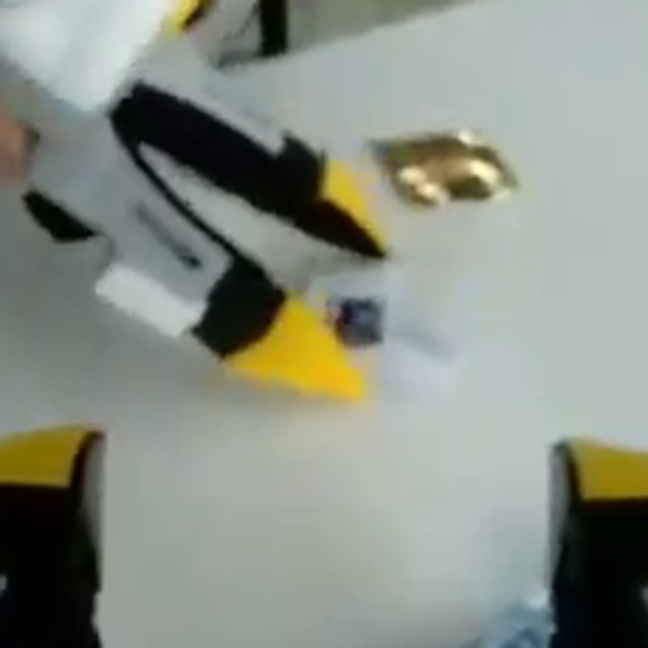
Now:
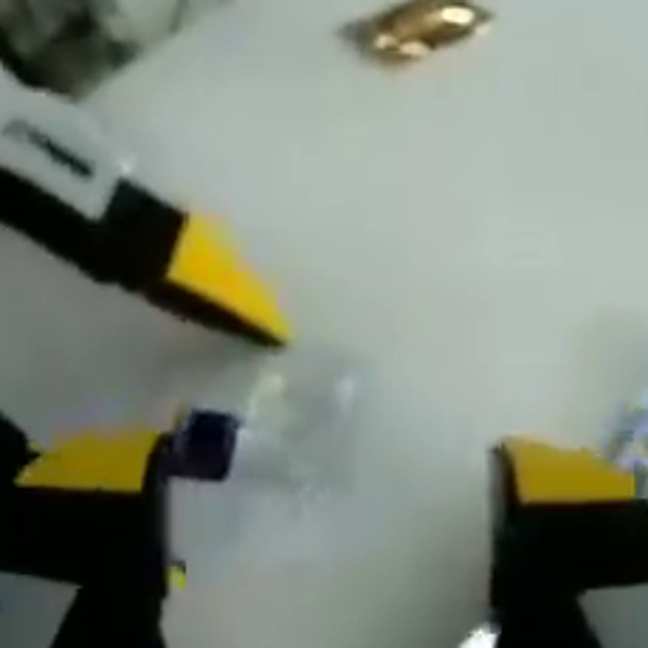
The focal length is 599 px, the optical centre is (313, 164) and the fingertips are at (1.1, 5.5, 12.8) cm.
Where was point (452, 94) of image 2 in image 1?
[458, 252]
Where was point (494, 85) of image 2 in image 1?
[497, 259]
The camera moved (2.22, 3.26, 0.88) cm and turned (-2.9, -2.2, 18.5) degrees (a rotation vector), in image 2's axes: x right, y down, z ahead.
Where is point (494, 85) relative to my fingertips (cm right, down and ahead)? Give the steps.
Match in image 1: (497, 259)
Lens distortion: small
With the camera's turn undone = (497, 259) rotated by (2.9, 2.2, -18.5) degrees = (537, 162)
Disparity in y = 162 − 85 = 77 px
Pixels from centre = 162 − 164 = -2 px
Depth = (focal length × move down − pixels from centre × move ahead) ÷ disparity = (599 × 3.26 − (-2) × 0.88) ÷ 77 = (1952.74 − (-1.76)) ÷ 77 = 1954.5 ÷ 77 = 25.4 cm
Right of the camera ≈ 7.9 cm
Down from the camera ≈ -3.5 cm
Offset = (right, down, depth) − fingertips = (7.9, -3.5, 25.4) − (1.1, 5.5, 12.8) = (6.8, -9.0, 12.6) cm
Between the fingers? no
